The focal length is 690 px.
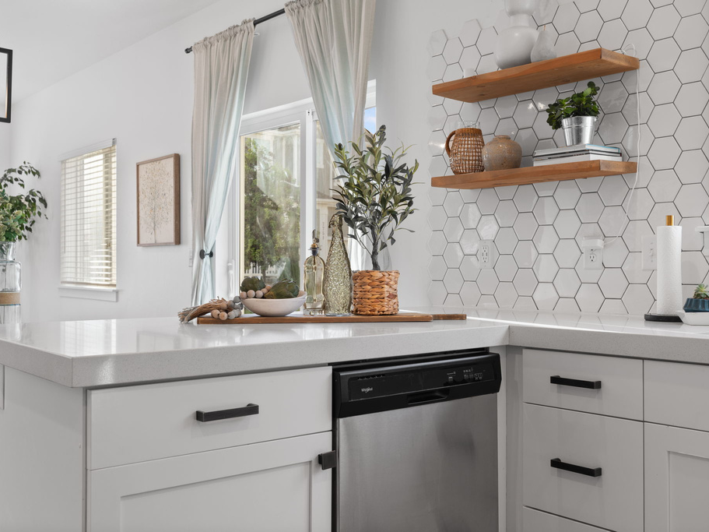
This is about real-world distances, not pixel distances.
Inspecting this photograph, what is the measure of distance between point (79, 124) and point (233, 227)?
2.40 m

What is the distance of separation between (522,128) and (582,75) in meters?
0.33

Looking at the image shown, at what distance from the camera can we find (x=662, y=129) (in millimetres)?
2194

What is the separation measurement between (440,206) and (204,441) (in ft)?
5.87

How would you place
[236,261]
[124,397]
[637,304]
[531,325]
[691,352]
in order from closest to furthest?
[124,397] → [691,352] → [531,325] → [637,304] → [236,261]

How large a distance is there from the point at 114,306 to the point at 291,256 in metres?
2.01

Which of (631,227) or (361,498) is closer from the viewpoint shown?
(361,498)

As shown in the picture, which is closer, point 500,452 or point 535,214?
point 500,452

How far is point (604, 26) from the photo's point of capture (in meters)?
2.35

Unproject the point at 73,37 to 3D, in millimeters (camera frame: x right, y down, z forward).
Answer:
(-2042, -1657, 4964)

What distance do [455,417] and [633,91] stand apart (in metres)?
1.27

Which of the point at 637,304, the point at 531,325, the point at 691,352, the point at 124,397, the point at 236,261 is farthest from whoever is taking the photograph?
the point at 236,261

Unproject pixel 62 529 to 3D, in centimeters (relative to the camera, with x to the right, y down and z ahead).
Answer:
(-54, 49, 127)

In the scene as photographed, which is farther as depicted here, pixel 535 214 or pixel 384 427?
pixel 535 214

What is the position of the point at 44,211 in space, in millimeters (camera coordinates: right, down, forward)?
(-2941, -517, 6481)

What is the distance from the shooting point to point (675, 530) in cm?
155

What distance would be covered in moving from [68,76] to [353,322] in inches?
201

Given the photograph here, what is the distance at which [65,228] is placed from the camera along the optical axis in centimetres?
609

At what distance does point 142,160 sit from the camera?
16.1 feet

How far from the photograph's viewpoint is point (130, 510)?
1.24m

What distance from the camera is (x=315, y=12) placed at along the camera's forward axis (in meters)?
3.34

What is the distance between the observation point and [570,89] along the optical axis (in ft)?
7.87

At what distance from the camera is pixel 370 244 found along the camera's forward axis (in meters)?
3.02
